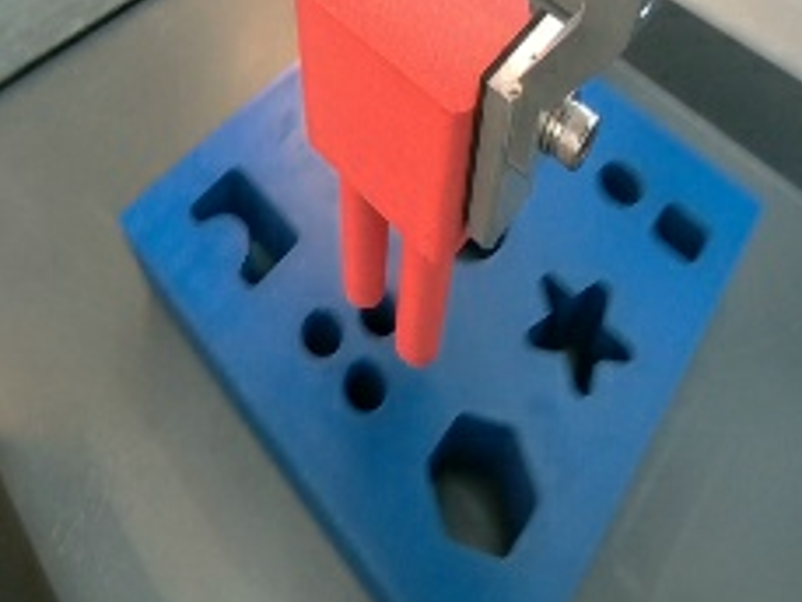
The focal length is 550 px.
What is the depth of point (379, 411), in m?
0.220
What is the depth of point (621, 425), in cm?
22.0
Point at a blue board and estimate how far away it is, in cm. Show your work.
Pixel: (474, 491)
Opposite edges: (284, 466), (703, 162)
Apparent size = √((703 - 284)² + (466 - 162)²) = 518 px
True size ≈ 23.6 cm
Depth = focal length · true size / apparent size = 550 · 23.6 / 518 = 25.1 cm
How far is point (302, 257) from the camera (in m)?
0.252
